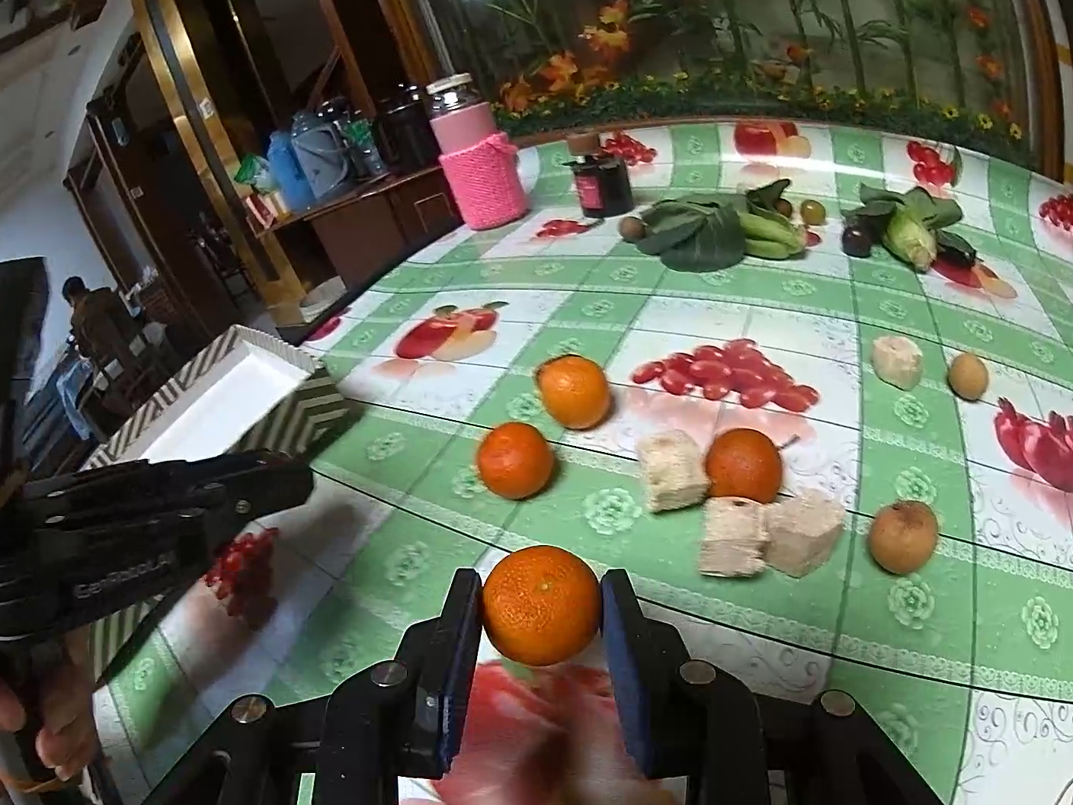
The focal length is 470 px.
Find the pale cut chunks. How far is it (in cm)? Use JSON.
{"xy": [735, 508], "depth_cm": 14.3}
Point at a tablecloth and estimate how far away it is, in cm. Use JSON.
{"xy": [795, 306], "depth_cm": 24.9}
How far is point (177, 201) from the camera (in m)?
2.696
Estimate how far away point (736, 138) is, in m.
0.406
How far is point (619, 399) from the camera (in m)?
0.232
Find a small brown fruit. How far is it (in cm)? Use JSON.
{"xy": [902, 536], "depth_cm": 12.0}
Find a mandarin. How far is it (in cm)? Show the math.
Location: (540, 603)
Edge pixels: (538, 545), (545, 666)
Span in pixels = sqrt((545 - 538)^2 + (666 - 545)^2) = 121 px
Physical span ≈ 3.0 cm
Depth = focal length * physical span / span in pixels = 470 * 3.0 / 121 = 11.7 cm
